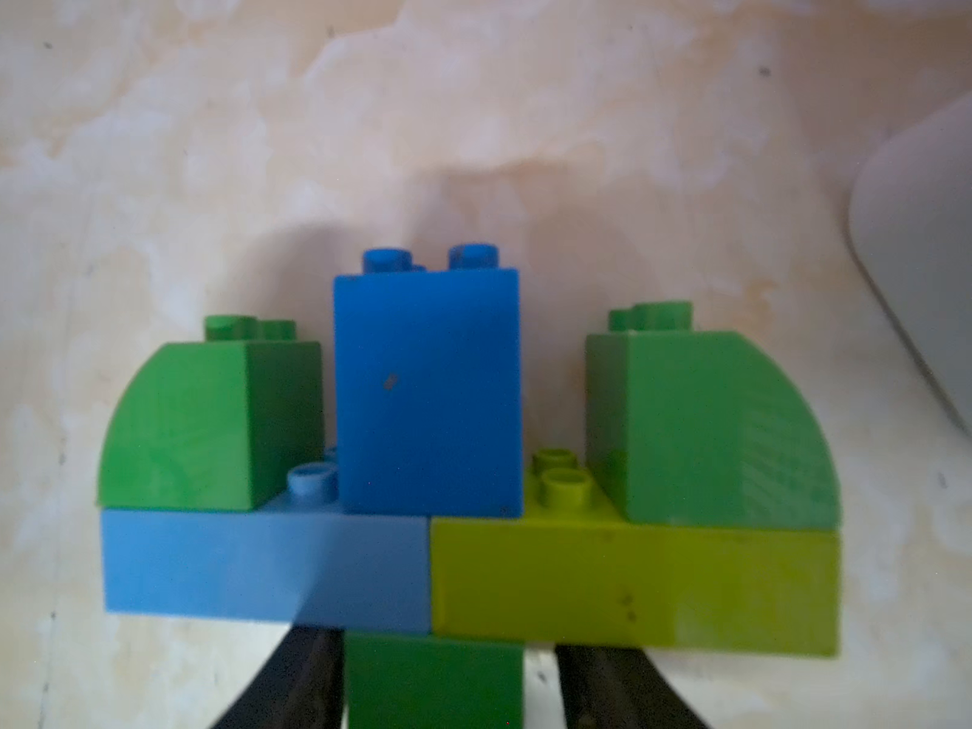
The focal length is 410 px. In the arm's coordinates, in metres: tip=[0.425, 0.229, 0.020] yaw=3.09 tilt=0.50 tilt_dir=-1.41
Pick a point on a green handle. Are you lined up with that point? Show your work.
Green handle: at (433, 687)
Spot straight below the gripper: (447, 591)
Offset right in the image: about 0.000 m
Offset up in the image: about -0.003 m
Image right, in the arm's axes = (cos(yaw), sin(yaw)) = (cos(3.09), sin(3.09)) = (-0.999, 0.052)
Image up, in the arm's axes = (-sin(yaw), cos(yaw)) = (-0.052, -0.999)
Move = offset right * image right + offset up * image up = 0.000 * (-0.999, 0.052) + (-0.003) * (-0.052, -0.999) = (0.000, 0.003) m
New position = tip + move = (0.425, 0.229) + (0.000, 0.003) = (0.425, 0.232) m
Length of the move = sqrt(0.000^2 + 0.003^2) = 0.003 m
Lined up (within 0.02 m)? 0.003 < 0.02, so yes
